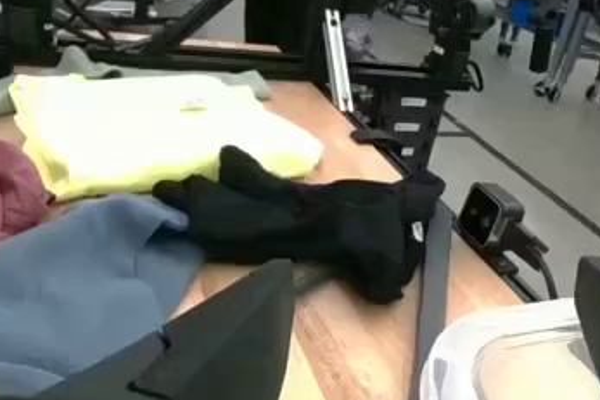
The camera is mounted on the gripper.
Query: The black cloth at pixel x=263, y=217: move left or right to align with the gripper?
Result: Right
Query: Which way must the yellow cloth at pixel x=125, y=132 move to be centred horizontally in the photo, right or left?
Result: Right
Query: Image-space vertical direction needed to move the black cloth at pixel x=263, y=217 onto the yellow cloth at pixel x=125, y=132: up or down?
Result: Up
Query: Does a 6.6 inches forward stroke of the gripper carry the fingertips past the black cloth at pixel x=263, y=217?
Result: No
